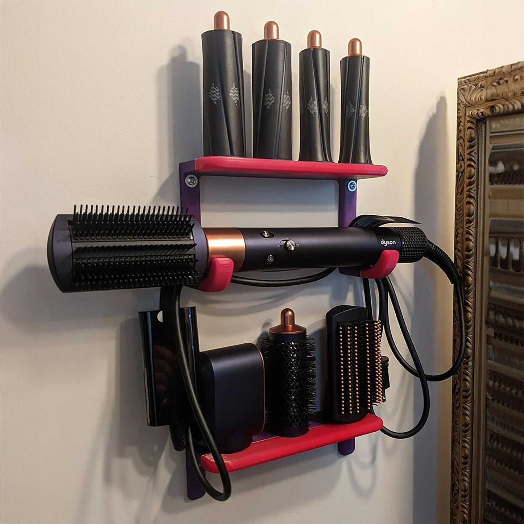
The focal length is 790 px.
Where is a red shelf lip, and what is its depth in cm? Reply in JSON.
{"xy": [284, 168], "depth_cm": 77.7}
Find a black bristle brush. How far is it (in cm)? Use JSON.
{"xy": [124, 248], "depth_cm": 70.6}
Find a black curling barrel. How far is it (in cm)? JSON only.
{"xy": [222, 93], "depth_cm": 76.3}
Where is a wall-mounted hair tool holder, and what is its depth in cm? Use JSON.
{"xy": [223, 274], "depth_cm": 75.3}
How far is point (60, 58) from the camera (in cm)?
74.8
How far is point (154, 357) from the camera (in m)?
0.772
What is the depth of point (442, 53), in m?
0.962
